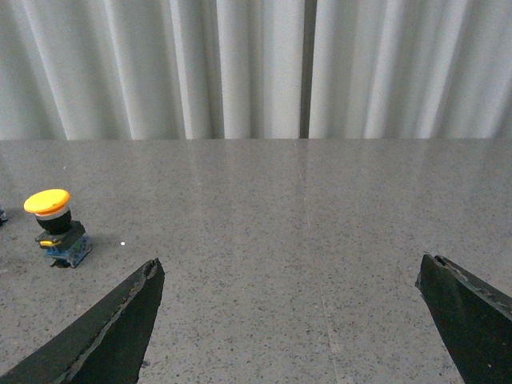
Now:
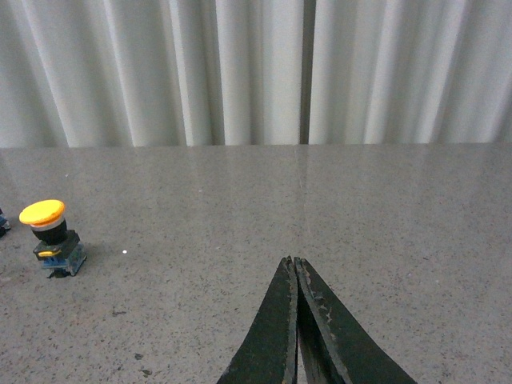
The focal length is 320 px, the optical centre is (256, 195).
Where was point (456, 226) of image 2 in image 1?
[456, 220]
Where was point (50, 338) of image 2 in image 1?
[46, 329]
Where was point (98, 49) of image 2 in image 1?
[97, 41]
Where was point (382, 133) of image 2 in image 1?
[383, 128]
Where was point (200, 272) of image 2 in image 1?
[199, 264]
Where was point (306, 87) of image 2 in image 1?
[306, 81]
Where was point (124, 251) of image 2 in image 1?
[122, 243]
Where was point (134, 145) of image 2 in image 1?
[133, 138]
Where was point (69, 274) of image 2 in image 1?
[69, 265]
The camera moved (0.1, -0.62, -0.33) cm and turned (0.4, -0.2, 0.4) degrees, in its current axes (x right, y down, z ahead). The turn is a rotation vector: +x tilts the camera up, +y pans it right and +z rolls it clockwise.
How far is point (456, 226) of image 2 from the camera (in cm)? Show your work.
Match in image 1: (456, 220)
Lens distortion: small
Without the rotation = (456, 220) rotated by (-0.4, 0.2, -0.4) degrees = (458, 221)
Parallax in y = 221 - 226 = -5 px, too small to triangulate
Depth: about 40.4 cm
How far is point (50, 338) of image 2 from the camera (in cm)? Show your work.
Match in image 1: (46, 329)
Lens distortion: small
Without the rotation = (46, 329) rotated by (-0.4, 0.2, -0.4) degrees = (48, 333)
Parallax in y = 333 - 338 = -5 px, too small to triangulate
Depth: about 27.0 cm
